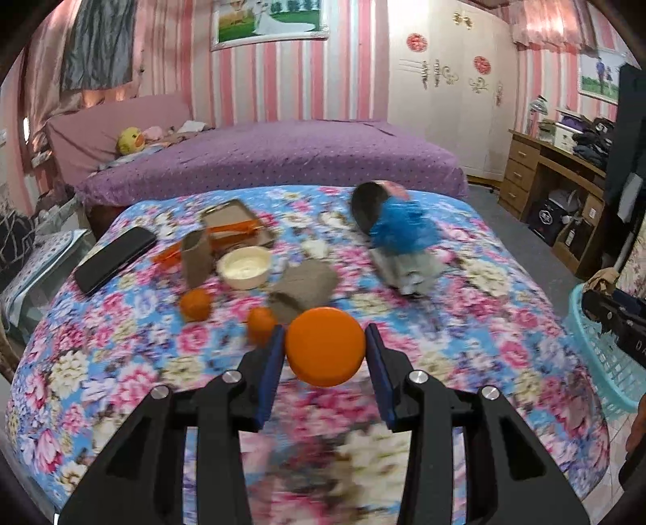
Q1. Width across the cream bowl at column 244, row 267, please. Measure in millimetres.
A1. 61 mm

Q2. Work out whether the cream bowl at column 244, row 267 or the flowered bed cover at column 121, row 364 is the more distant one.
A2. The cream bowl

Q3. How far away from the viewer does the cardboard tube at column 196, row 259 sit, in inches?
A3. 9.3 in

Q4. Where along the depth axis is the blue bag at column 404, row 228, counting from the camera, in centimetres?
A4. 23.2 cm

